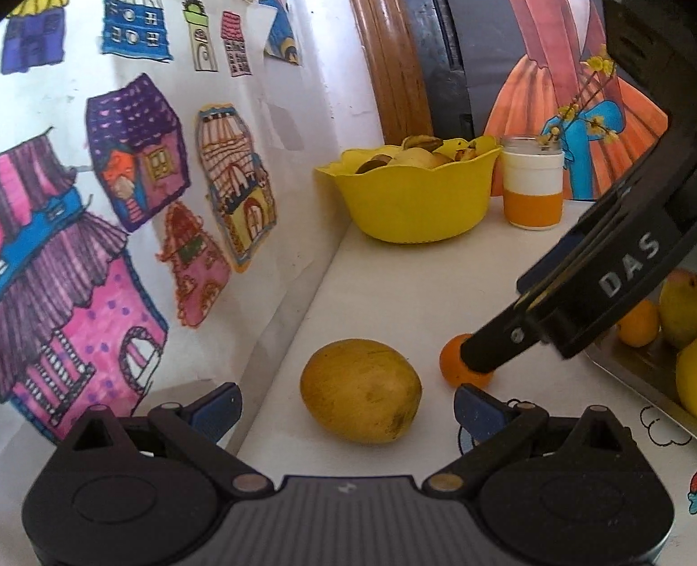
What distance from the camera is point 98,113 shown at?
3.60 inches

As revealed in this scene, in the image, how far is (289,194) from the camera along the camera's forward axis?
0.910 ft

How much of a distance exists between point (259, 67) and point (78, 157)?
0.209 meters

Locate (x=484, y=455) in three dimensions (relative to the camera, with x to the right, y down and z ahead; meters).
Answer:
(0.032, 0.040, 0.065)

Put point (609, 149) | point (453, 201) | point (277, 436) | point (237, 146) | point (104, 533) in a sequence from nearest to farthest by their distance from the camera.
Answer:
point (104, 533), point (277, 436), point (237, 146), point (453, 201), point (609, 149)

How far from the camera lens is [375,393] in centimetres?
14.2

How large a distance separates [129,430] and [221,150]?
0.164 metres

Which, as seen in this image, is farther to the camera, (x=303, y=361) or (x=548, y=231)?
(x=548, y=231)

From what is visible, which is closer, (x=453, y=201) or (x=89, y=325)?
(x=89, y=325)

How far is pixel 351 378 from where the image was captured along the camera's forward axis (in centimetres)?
14.6

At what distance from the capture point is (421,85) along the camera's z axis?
0.413 metres

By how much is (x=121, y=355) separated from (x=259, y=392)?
10.6 cm

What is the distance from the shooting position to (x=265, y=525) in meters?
0.042

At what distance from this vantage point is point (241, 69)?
0.209 meters

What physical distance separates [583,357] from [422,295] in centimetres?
14.3

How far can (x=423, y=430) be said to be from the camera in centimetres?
16.3

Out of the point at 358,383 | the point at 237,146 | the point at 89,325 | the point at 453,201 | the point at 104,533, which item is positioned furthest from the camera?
the point at 453,201

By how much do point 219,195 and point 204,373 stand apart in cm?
10.0

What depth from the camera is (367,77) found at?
421 mm

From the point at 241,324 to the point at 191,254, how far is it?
5.6cm

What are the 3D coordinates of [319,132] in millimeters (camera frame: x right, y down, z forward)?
(-36, -189, 387)

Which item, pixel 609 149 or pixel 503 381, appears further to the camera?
pixel 609 149

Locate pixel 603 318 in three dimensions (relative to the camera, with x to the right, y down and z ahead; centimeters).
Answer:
(7.7, 0.9, 7.9)
